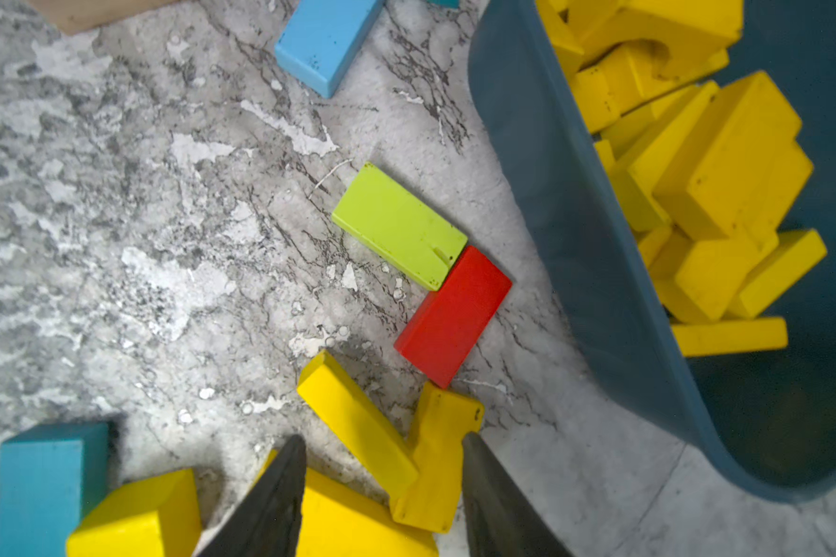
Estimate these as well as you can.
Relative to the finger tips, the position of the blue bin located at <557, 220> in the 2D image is higher.
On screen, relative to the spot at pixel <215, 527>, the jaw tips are higher.
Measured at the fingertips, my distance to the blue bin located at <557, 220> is 11.5 centimeters.
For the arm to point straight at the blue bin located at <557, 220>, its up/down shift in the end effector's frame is 4.5 centimeters up.
